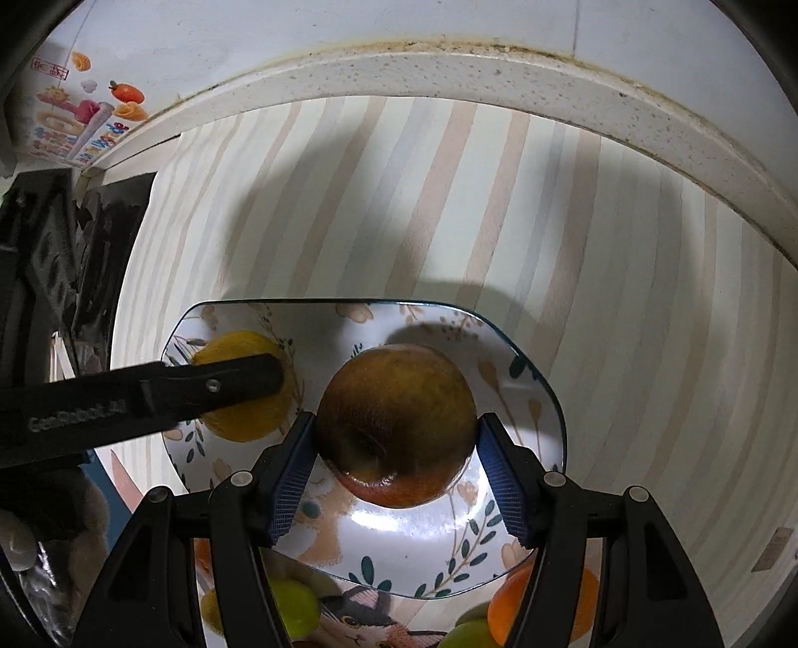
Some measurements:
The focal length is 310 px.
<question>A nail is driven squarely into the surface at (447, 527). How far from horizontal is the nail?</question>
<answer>80 degrees</answer>
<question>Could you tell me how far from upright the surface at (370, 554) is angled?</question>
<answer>54 degrees</answer>
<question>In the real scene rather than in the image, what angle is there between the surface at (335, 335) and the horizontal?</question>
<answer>35 degrees</answer>
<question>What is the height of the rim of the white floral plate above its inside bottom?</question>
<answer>0.02 metres</answer>
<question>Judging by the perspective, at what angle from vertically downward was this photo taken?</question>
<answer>18 degrees</answer>
